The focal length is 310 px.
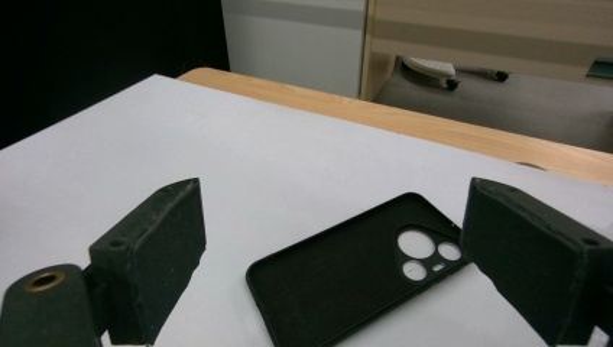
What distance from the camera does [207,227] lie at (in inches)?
10.68

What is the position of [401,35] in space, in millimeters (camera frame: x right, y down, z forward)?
(396, -571, 1284)

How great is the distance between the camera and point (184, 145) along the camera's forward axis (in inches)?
14.35

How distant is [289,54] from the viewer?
1.538 meters

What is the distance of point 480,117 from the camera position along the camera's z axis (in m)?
1.546

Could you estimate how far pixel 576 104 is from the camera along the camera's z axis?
1623 millimetres

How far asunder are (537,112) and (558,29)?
0.644 meters

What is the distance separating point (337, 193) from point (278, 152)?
8.9 centimetres

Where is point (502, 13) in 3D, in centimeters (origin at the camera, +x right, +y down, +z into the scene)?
(68.9, -56.0, 108.5)

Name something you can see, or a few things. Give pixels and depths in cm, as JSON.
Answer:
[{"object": "case", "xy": [354, 278], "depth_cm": 23.1}]

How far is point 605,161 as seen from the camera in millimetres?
353

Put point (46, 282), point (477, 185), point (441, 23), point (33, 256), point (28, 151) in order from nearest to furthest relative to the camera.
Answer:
point (46, 282) < point (477, 185) < point (33, 256) < point (28, 151) < point (441, 23)

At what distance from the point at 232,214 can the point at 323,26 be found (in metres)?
1.301

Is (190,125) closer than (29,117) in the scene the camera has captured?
Yes

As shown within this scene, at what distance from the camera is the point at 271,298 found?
22.1 centimetres

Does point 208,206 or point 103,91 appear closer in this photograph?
point 208,206

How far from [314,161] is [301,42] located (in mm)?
1289

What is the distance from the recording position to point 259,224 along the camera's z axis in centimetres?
27.3
